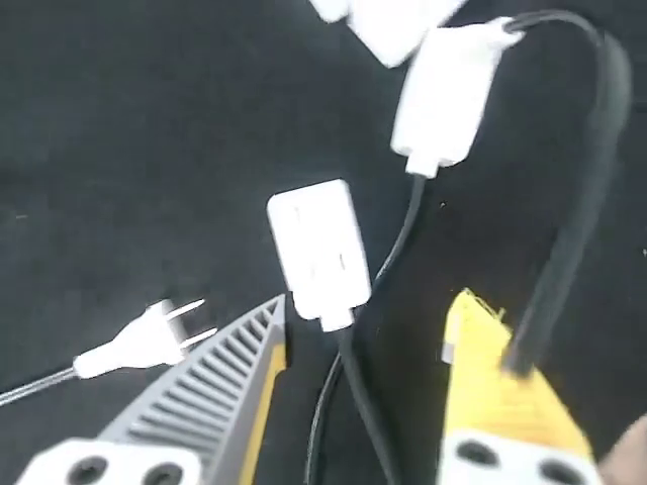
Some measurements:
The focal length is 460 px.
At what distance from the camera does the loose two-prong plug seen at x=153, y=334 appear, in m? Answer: 0.189 m, roughly.
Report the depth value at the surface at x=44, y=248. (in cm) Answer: Depth: 18.9 cm.
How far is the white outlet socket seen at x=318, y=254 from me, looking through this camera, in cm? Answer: 18.8 cm.
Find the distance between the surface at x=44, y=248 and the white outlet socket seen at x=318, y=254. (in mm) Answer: approx 112 mm
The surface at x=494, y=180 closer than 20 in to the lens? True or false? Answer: true
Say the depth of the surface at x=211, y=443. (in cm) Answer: 8.1 cm from the camera.
